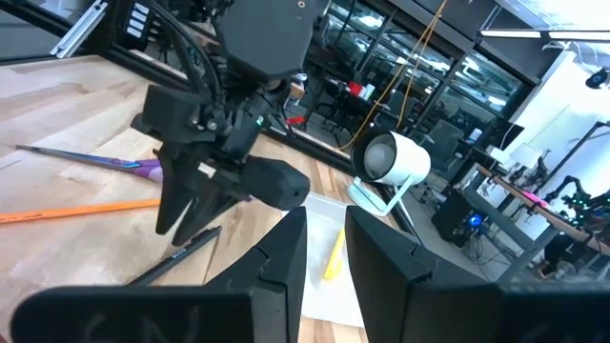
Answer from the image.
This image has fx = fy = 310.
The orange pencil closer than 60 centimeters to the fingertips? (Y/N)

Y

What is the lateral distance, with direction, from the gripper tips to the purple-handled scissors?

21 centimeters left

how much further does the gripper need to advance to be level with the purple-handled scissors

about 26 centimeters

